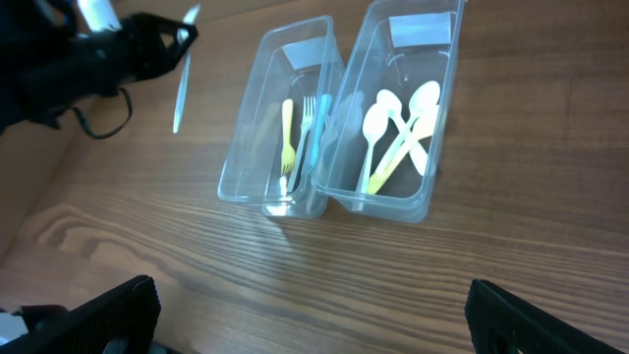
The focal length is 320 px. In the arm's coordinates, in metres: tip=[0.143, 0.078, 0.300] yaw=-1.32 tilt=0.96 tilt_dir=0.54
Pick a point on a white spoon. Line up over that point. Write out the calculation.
White spoon: pixel (387, 98)
Spot straight below the gripper: (417, 328)
Offset right in the image ≈ 0.002 m
Offset up in the image ≈ 0.317 m
Image right, in the arm's axes = (cos(yaw), sin(yaw)) = (cos(-1.32), sin(-1.32)) = (0.248, -0.969)
Image up, in the arm's axes = (-sin(yaw), cos(yaw)) = (0.969, 0.248)
Move = offset right × image right + offset up × image up = 0.002 × (0.248, -0.969) + 0.317 × (0.969, 0.248) = (0.308, 0.077) m
New position = tip + move = (0.143, 0.078) + (0.308, 0.077) = (0.451, 0.155) m
Length of the move = √(0.308² + 0.077²) = 0.317 m
Already lined up (within 0.02 m)? 0.317 ≥ 0.02, so no
